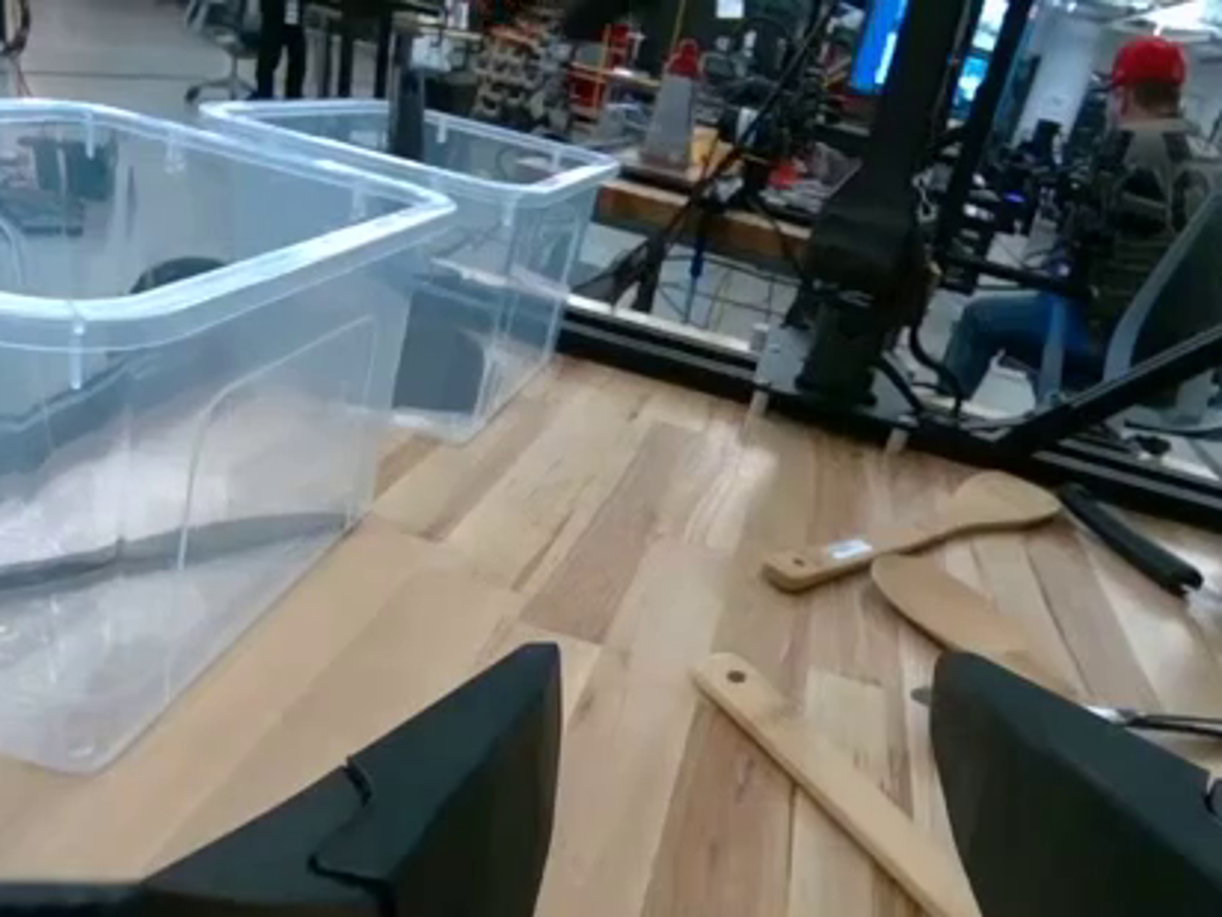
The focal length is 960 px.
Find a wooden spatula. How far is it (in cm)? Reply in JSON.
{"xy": [947, 609], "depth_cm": 54.5}
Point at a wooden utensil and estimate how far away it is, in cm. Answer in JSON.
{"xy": [920, 865], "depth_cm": 34.1}
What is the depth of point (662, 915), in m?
0.309
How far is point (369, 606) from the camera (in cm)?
42.1
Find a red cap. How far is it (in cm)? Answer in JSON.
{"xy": [1158, 69], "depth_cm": 176.4}
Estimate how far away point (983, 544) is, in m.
0.665
